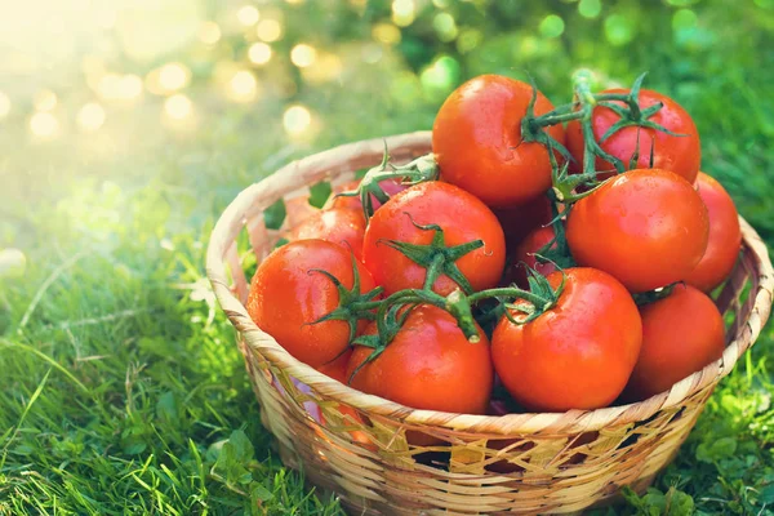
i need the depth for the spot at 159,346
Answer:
approx. 0.759 meters
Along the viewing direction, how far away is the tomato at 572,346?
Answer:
approx. 0.568 meters
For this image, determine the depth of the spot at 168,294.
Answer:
approx. 0.813 meters
